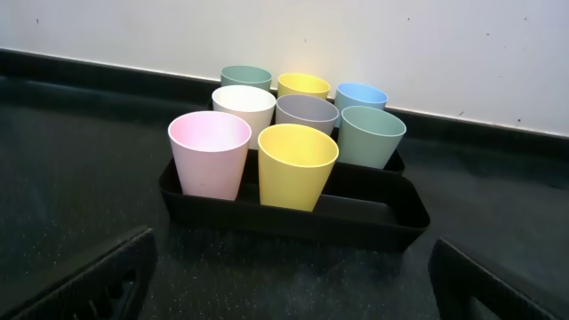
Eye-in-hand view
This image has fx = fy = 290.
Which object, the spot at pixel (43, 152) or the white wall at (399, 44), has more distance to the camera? white wall at (399, 44)
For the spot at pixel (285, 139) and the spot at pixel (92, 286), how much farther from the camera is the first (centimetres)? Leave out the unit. 22.8
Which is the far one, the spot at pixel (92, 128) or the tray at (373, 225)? spot at pixel (92, 128)
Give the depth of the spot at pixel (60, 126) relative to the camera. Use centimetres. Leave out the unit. 39.6
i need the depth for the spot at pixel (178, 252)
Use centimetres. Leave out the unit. 25.9
